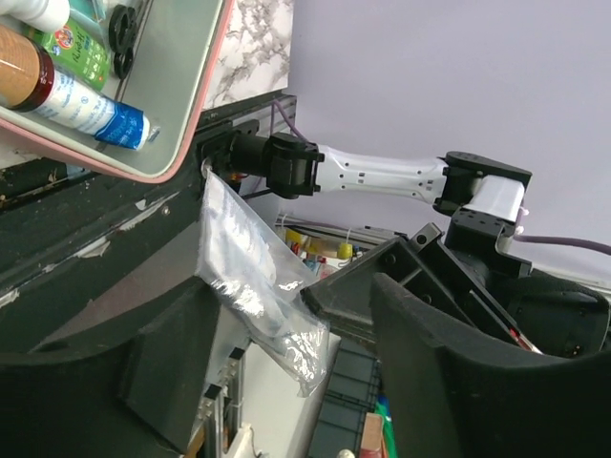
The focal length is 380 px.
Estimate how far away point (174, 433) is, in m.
0.101
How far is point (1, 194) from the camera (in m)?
0.281
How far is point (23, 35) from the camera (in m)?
0.224
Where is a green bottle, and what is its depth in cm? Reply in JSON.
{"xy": [73, 48], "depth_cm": 26.1}
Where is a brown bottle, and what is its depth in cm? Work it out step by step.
Location: (26, 66)
Opposite edges: (27, 38), (27, 110)
Size in the image = 110 - 38 = 72 px
True size ~ 4.0 cm
Depth = focal length * true size / size in the image = 380 * 4.0 / 72 = 21.1 cm
